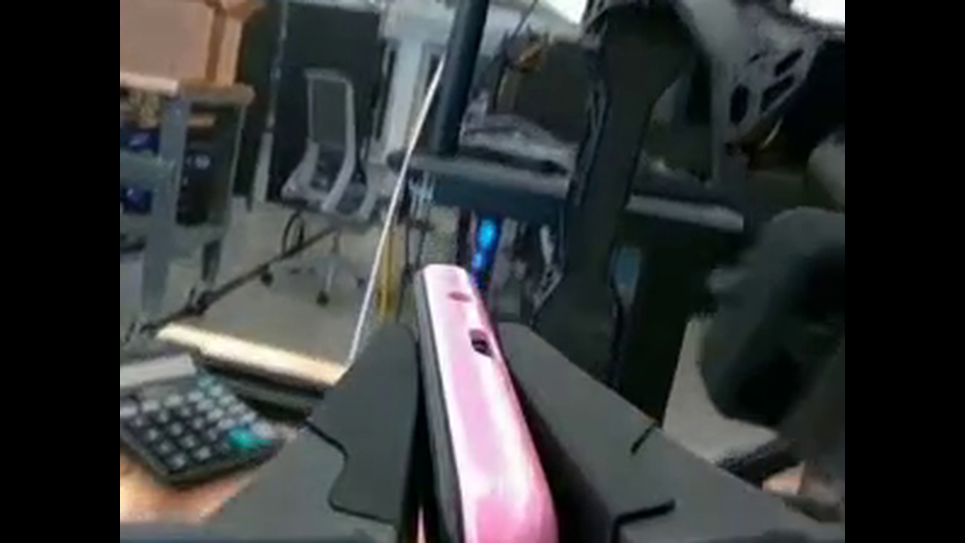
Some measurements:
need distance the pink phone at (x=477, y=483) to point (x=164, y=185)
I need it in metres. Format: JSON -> {"result_m": 3.43}
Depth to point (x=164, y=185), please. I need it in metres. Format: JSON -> {"result_m": 3.20}
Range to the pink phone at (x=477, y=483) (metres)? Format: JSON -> {"result_m": 0.07}
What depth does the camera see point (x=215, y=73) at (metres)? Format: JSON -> {"result_m": 3.29}
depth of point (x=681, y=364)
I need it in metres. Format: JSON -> {"result_m": 1.12}
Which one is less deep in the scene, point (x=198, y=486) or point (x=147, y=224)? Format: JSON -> {"result": "point (x=198, y=486)"}
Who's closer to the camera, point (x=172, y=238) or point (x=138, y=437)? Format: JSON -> {"result": "point (x=138, y=437)"}
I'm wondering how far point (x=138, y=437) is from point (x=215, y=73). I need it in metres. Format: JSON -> {"result_m": 3.03}
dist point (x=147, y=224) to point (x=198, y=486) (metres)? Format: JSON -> {"result_m": 2.99}
